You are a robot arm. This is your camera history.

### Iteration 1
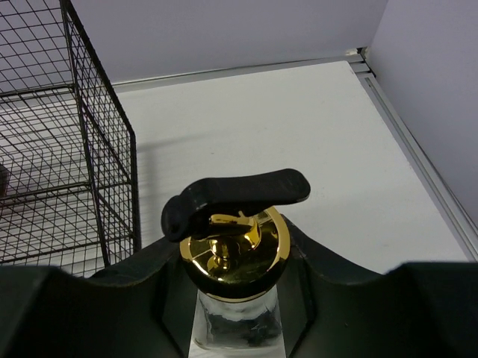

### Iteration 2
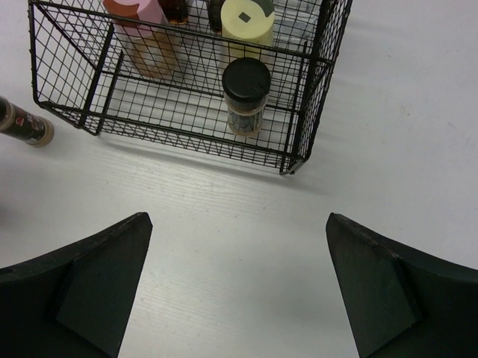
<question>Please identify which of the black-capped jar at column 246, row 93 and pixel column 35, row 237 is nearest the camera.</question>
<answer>The black-capped jar at column 246, row 93.</answer>
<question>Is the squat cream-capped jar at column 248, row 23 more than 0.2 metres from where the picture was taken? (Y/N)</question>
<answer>Y.</answer>
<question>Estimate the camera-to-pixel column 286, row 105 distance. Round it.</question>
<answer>0.38 metres.</answer>
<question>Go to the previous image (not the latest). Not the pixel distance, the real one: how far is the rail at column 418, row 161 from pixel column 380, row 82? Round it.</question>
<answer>0.19 metres.</answer>
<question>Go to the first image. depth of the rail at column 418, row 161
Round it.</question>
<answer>0.44 metres.</answer>
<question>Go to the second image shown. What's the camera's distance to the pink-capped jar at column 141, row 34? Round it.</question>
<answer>0.27 metres.</answer>
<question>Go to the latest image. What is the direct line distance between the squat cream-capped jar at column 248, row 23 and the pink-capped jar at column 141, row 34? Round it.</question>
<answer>0.10 metres.</answer>
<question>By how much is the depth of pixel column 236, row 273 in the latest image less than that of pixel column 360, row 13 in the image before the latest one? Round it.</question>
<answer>0.15 metres.</answer>
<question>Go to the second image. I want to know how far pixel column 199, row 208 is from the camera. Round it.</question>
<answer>0.37 metres.</answer>
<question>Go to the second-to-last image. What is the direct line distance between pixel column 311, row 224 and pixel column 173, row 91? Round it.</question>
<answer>0.32 metres.</answer>
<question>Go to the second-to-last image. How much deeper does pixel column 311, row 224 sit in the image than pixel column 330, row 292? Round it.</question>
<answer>0.32 metres.</answer>
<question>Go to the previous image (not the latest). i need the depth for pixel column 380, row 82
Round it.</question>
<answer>0.55 metres.</answer>
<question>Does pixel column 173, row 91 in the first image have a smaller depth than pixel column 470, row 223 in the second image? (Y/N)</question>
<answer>N.</answer>
